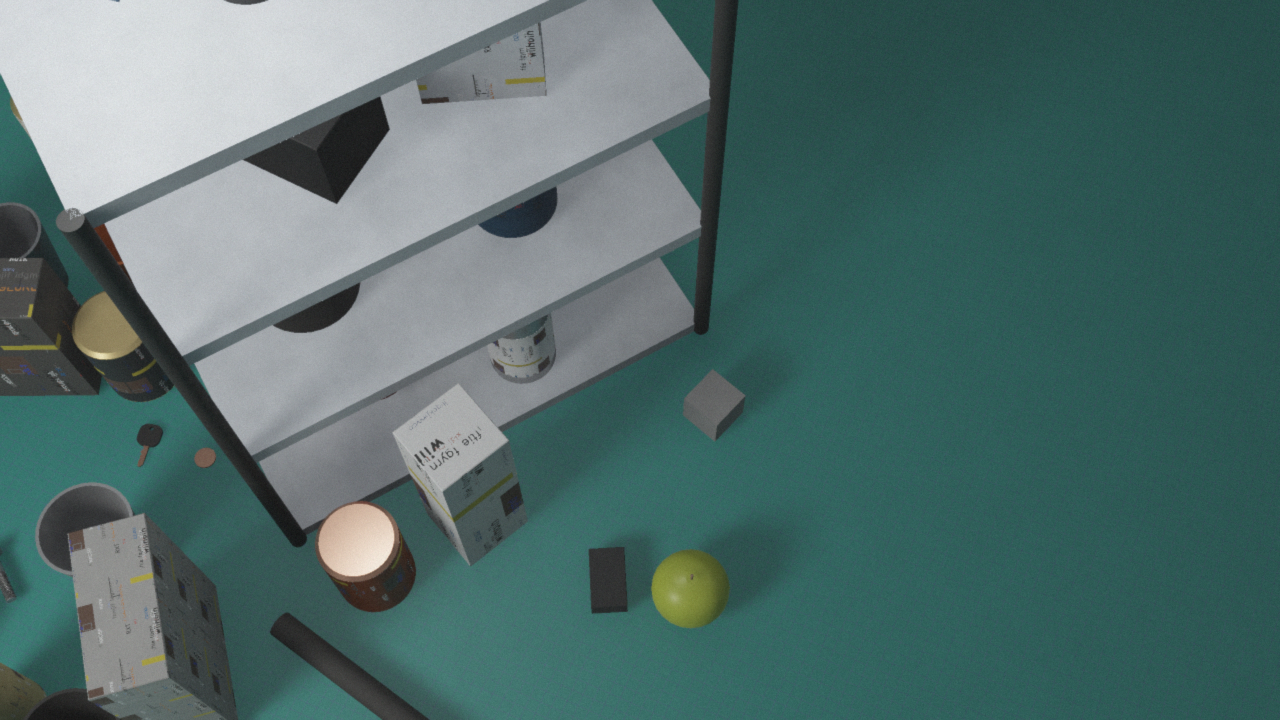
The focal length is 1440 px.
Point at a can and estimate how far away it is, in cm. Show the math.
Position in the image: (365, 556)
Endpoints: (328, 575), (403, 538)
Apparent span = sqrt((403 - 328)^2 + (575 - 538)^2) = 84 px
Actual span ≈ 7.2 cm
Depth = focal length * actual span / apparent span = 1440 * 7.2 / 84 = 123.4 cm
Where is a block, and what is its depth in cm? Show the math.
Position in the image: (713, 405)
Endpoints: (695, 425), (731, 385)
Apparent span = sqrt((731 - 695)^2 + (425 - 385)^2) = 54 px
Actual span ≈ 5.3 cm
Depth = focal length * actual span / apparent span = 1440 * 5.3 / 54 = 141.3 cm
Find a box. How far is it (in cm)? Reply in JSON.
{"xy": [463, 473], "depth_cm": 117.7}
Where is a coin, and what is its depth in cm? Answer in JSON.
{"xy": [205, 457], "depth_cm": 140.9}
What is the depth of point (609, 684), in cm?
131.6
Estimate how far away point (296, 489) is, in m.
1.379
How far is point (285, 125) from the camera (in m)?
0.861
